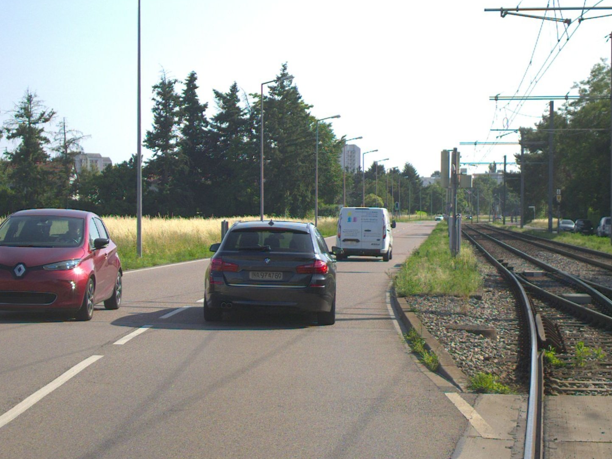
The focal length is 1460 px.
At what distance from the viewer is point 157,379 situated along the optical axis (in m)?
13.1

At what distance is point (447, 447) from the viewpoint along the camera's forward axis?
9578 mm

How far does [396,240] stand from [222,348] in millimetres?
36268

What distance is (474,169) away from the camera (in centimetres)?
4413

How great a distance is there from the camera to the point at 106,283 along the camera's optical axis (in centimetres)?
2104

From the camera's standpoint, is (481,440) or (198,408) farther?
(198,408)

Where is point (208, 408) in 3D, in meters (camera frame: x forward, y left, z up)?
(11.20, 0.75, -1.37)

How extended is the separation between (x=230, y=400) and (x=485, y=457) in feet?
9.73

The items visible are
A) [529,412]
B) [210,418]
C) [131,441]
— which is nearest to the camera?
[131,441]

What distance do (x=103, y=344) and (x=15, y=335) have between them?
4.66 ft

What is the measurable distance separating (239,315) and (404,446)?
10.8 meters

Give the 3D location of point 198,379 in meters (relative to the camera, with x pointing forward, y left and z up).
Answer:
(13.24, 0.98, -1.36)

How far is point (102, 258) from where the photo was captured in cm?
2092

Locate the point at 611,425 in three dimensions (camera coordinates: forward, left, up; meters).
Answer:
(10.85, -2.26, -1.44)

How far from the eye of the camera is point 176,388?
12506 mm

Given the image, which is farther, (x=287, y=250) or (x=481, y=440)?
(x=287, y=250)

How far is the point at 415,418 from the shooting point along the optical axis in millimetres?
10867

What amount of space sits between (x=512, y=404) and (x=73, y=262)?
32.0ft

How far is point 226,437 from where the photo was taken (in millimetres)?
9726

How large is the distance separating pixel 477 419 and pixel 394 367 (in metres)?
3.97

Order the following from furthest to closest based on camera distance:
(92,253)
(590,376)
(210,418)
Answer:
(92,253)
(590,376)
(210,418)

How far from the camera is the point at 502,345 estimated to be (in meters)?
18.8
